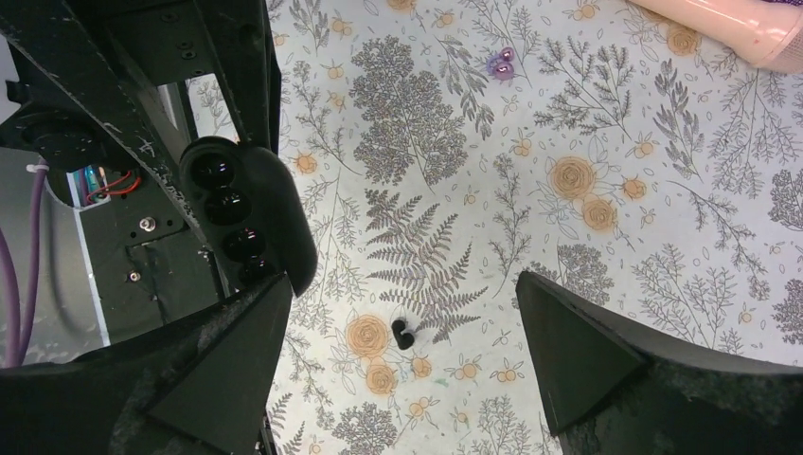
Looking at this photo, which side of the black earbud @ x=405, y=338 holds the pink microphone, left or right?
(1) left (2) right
2
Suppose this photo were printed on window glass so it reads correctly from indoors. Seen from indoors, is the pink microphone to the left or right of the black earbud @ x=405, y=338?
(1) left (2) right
2
